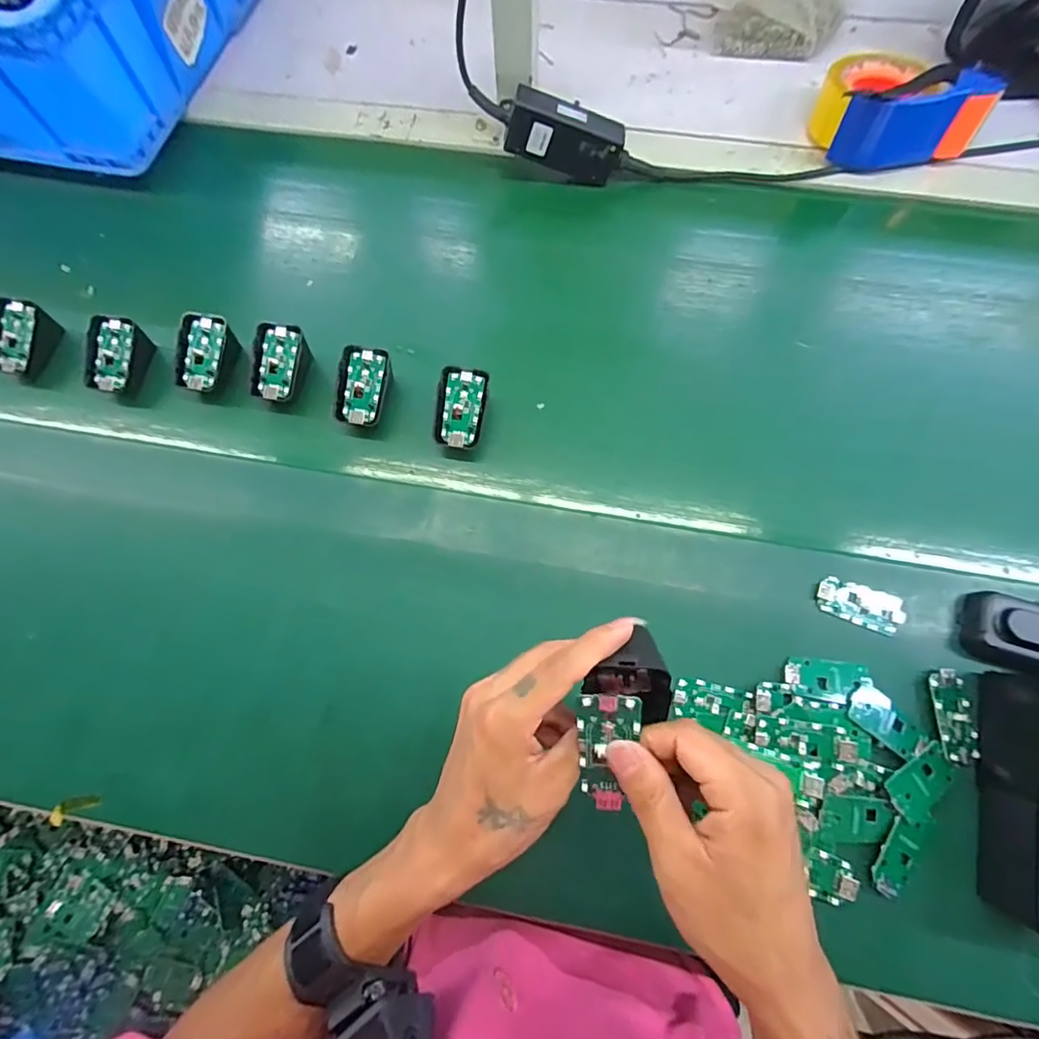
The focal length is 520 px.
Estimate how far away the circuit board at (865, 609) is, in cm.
40.9
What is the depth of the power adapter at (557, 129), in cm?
53.2
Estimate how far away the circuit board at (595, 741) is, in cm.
26.7
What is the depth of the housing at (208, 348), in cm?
48.7
